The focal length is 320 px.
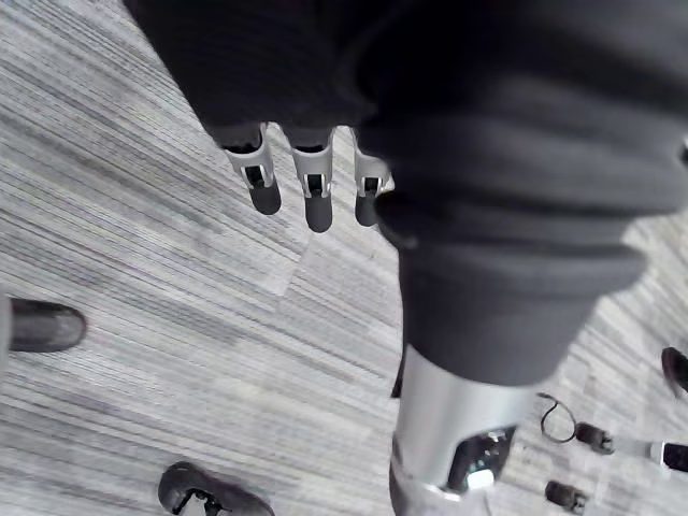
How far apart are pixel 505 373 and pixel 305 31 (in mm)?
81

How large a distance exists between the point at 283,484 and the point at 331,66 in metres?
0.69

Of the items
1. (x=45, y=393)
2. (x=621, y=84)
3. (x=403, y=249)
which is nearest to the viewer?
(x=621, y=84)

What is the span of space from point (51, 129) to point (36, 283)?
217 mm

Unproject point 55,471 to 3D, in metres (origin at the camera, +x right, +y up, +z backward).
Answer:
(-0.417, -0.283, -0.451)

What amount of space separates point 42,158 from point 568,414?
1.33m

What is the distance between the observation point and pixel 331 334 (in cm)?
64.0

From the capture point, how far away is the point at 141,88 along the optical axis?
0.51 m

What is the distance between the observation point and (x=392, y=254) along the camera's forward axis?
2.326ft

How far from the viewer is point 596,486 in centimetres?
103.4

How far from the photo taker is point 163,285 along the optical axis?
0.52 m

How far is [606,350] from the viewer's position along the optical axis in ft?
3.53

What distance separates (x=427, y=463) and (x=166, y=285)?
0.54 metres

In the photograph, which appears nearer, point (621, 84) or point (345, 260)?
point (621, 84)

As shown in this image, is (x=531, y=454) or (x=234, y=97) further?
(x=531, y=454)

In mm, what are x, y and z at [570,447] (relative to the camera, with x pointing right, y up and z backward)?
(647, -532, -975)

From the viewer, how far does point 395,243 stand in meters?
0.08

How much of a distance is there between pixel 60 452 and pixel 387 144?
2.082 ft

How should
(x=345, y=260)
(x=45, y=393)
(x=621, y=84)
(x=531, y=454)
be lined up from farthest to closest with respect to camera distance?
(x=531, y=454), (x=345, y=260), (x=45, y=393), (x=621, y=84)

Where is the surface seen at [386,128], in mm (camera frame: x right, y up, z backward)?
(7, 30, -69)

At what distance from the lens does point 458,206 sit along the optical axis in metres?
0.06

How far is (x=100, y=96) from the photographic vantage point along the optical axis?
0.48 meters
